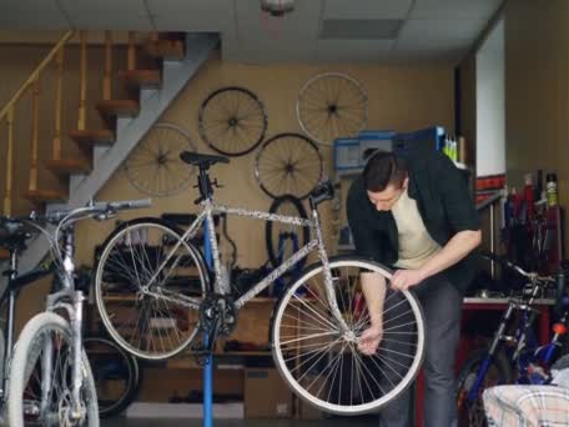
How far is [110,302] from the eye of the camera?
7.04m

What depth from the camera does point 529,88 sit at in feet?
19.4

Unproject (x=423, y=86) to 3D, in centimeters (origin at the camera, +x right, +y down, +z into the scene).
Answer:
(124, -113, 814)

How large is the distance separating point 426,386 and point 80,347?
1.49 meters

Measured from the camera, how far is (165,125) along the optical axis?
26.5 feet

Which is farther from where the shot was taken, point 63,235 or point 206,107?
point 206,107

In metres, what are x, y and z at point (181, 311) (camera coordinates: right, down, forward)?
(-0.71, 0.68, 6.27)

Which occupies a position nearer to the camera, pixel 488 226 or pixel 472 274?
pixel 472 274

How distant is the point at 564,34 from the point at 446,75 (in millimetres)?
2926

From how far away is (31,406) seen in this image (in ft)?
12.1

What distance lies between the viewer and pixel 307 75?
26.7 ft

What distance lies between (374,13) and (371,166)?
329 cm

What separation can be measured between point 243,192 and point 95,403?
422 centimetres

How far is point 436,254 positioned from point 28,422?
6.74ft

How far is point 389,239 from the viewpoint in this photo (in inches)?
157

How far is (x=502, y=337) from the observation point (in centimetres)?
478

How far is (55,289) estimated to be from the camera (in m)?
4.56

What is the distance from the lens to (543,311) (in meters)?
4.92

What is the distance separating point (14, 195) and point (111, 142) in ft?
3.56

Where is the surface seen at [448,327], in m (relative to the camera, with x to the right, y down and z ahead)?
(0.70, 0.49, 3.90)

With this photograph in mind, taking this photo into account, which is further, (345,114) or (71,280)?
(345,114)
